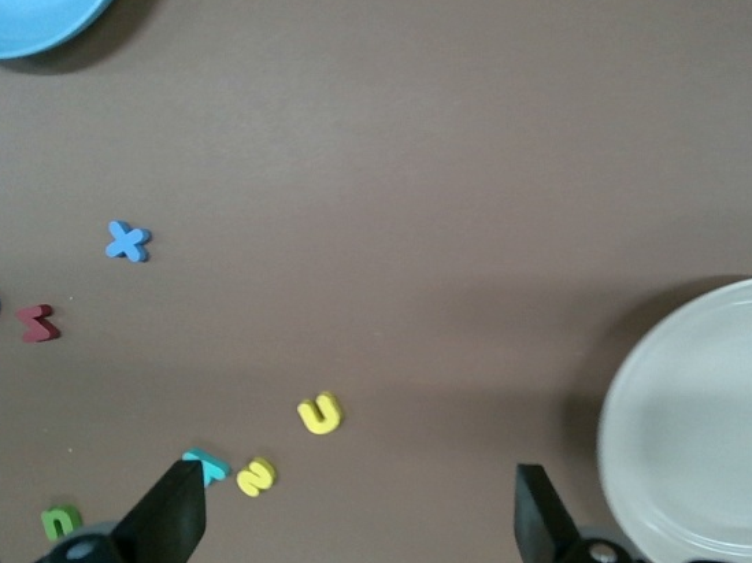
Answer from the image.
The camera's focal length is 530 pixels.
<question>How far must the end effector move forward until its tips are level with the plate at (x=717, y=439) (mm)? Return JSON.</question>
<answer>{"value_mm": 149}</answer>
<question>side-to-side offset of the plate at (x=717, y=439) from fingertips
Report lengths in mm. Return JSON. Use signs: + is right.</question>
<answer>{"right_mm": 206}</answer>
